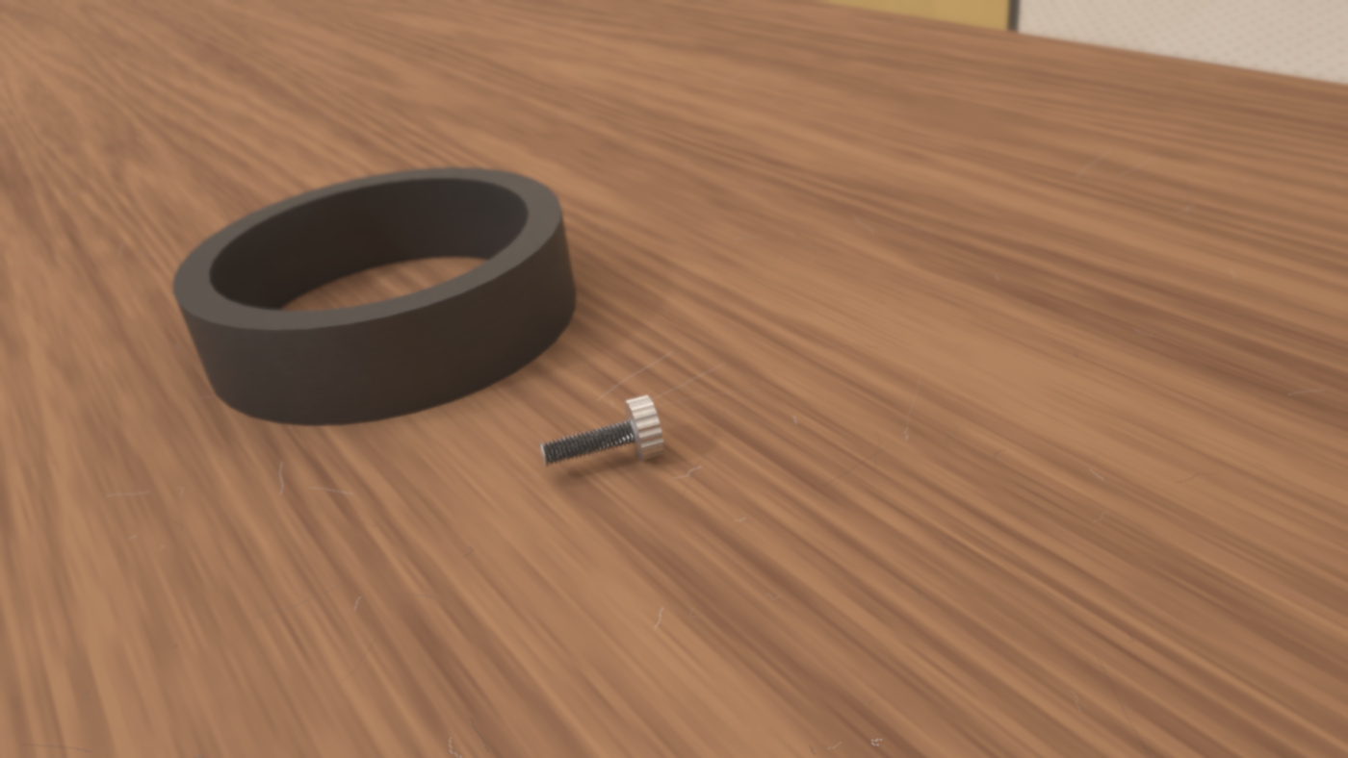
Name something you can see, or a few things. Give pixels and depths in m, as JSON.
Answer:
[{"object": "bolt", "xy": [612, 436], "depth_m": 0.196}]

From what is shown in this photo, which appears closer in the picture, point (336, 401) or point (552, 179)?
point (336, 401)

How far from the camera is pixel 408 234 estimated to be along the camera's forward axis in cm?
29.0

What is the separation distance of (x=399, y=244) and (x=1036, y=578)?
7.82 inches

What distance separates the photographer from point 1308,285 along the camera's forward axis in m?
0.230

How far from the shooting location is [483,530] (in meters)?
0.187

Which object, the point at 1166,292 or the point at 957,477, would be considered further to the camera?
the point at 1166,292

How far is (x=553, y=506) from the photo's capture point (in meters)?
0.191

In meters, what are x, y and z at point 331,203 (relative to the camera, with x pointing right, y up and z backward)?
(-0.093, 0.047, -0.279)

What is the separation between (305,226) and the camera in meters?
0.277

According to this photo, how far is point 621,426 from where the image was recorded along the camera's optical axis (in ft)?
0.648

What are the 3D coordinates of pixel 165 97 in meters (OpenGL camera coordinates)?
(-0.242, 0.134, -0.491)

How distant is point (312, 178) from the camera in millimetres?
366

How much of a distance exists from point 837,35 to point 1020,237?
0.225m

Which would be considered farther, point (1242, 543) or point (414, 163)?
point (414, 163)

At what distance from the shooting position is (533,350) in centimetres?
23.7

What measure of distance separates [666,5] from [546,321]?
36.0 centimetres

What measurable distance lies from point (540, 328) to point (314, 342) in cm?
5.1
